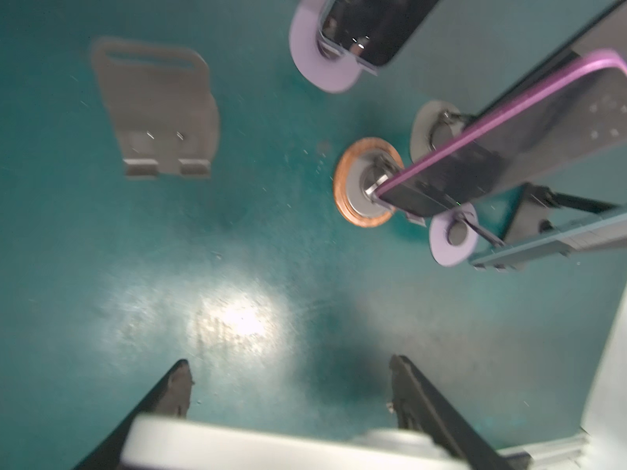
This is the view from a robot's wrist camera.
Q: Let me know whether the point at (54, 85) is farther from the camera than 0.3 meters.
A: no
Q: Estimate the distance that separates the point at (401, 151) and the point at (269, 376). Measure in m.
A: 0.295
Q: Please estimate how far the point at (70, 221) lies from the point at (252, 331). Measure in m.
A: 0.198
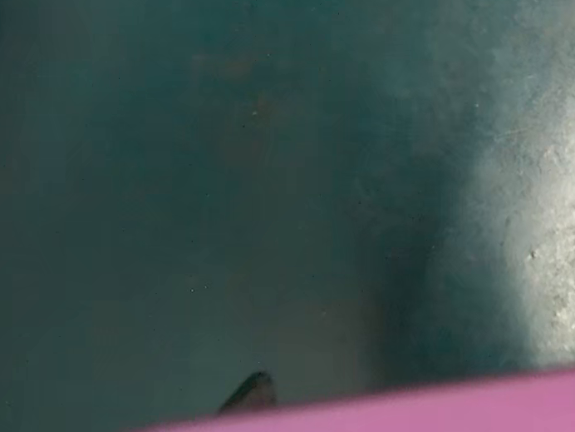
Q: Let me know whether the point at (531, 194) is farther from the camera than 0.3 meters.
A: no
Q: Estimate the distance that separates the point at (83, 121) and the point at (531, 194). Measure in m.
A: 0.132
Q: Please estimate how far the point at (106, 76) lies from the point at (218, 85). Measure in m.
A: 0.031
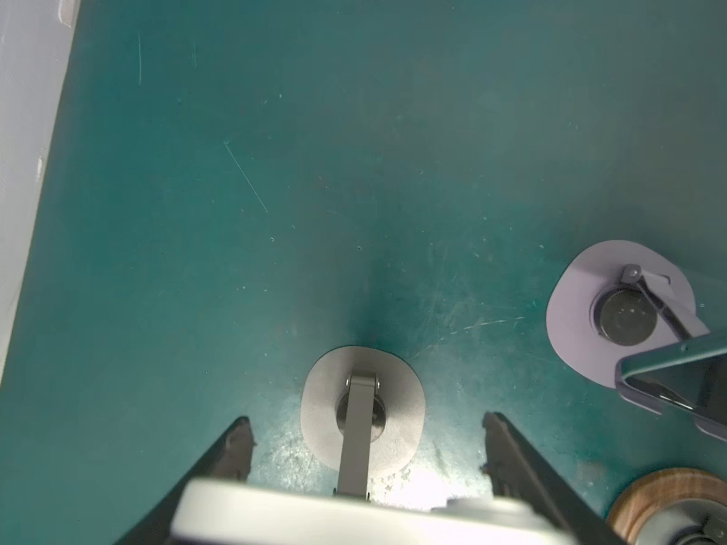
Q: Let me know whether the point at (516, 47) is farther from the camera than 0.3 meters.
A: no
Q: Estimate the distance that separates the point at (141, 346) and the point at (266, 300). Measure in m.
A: 0.098
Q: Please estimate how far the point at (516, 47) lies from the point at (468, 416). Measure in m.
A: 0.220
